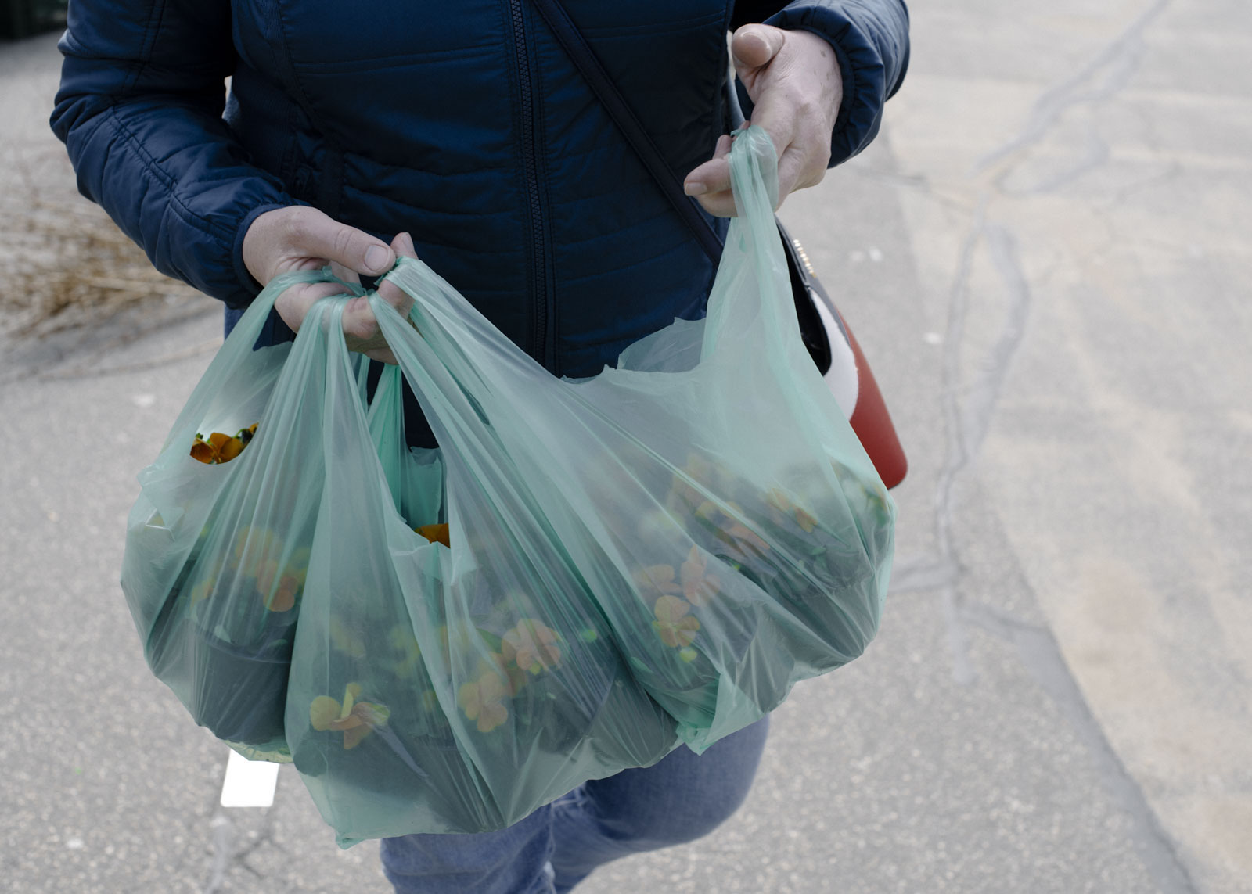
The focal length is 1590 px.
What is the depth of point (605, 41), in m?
0.956
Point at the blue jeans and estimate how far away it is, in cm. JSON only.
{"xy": [588, 827], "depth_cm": 128.4}
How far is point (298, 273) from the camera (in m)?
0.950
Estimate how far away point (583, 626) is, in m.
0.970
